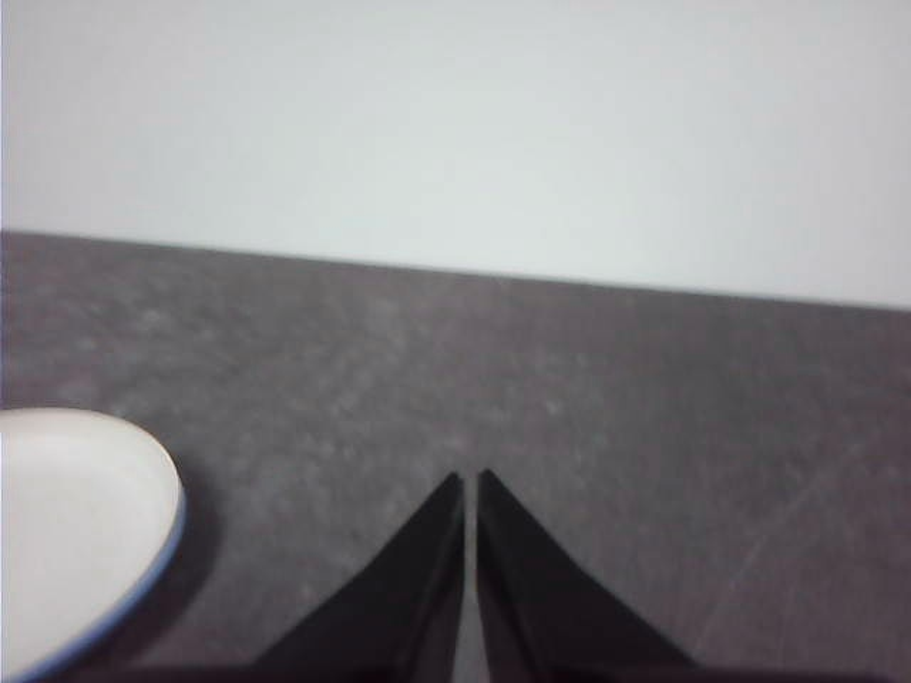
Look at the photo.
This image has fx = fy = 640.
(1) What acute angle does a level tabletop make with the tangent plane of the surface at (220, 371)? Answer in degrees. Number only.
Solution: 0
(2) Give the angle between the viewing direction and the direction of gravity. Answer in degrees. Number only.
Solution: 63
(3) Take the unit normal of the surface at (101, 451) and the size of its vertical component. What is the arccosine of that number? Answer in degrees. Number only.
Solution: 57
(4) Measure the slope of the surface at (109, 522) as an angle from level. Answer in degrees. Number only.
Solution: 7
